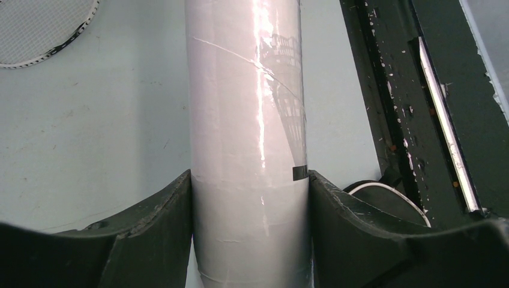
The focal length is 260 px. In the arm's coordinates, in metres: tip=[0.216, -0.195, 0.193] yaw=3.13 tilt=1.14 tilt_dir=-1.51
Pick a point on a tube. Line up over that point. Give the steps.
Tube: at (246, 98)
Where the gripper would land: (253, 175)
Gap right in the picture ≈ 0.006 m (measured parallel to the ground, though from here the point appears left of the landing spot)
Gap up in the picture ≈ 0.025 m
Picture right, in the arm's axes = (cos(yaw), sin(yaw)) = (cos(3.13), sin(3.13)) = (-1.000, 0.012)
Picture up, in the arm's axes = (-sin(yaw), cos(yaw)) = (-0.012, -1.000)
Move = gap right × picture right + gap up × picture up = 0.006 × (-1.000, 0.012) + 0.025 × (-0.012, -1.000) = (-0.006, -0.025) m
New position = tip + move = (0.216, -0.195) + (-0.006, -0.025) = (0.210, -0.220) m
Length of the move = √((-0.006)² + (-0.025)²) = 0.026 m
Lined up already (within 0.02 m)? 0.026 ≥ 0.02, so no
